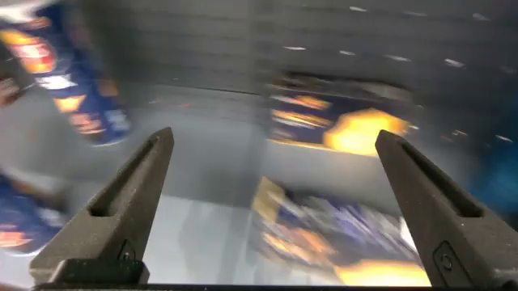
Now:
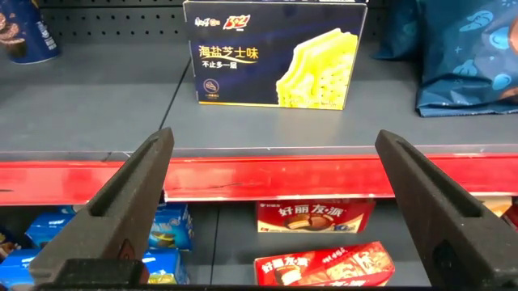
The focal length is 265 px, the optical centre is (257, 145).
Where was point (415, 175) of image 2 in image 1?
on the gripper
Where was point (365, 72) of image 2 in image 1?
hidden
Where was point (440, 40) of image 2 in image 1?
out of view
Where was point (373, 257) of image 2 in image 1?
out of view
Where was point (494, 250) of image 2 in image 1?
on the gripper
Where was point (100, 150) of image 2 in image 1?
out of view
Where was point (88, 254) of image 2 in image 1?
on the gripper
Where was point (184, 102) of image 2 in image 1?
[238, 240]
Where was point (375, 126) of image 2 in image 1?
out of view
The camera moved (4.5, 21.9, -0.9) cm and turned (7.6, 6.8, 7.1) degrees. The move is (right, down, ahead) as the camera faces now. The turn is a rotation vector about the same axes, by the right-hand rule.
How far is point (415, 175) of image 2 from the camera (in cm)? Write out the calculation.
In image 1: it moves with the camera, so can't triangulate
Depth ~ 9.5 cm
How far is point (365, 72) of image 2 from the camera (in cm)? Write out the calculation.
In image 1: hidden, so can't triangulate
Depth ~ 39.0 cm
